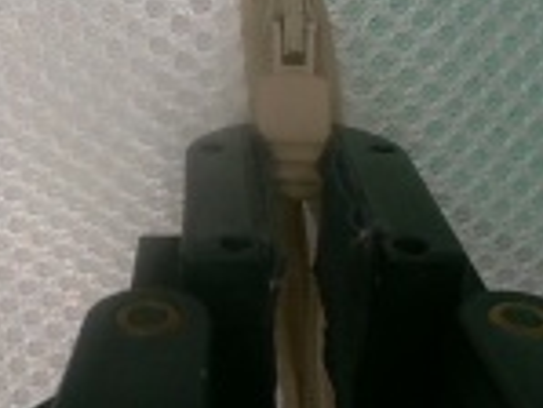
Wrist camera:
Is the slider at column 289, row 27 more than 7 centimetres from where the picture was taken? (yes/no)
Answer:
yes
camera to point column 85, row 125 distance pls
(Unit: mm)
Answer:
about 133 millimetres
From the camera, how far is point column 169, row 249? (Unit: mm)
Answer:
about 88 millimetres
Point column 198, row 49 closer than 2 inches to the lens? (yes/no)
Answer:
no
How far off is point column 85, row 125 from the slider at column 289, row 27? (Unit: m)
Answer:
about 0.041 metres
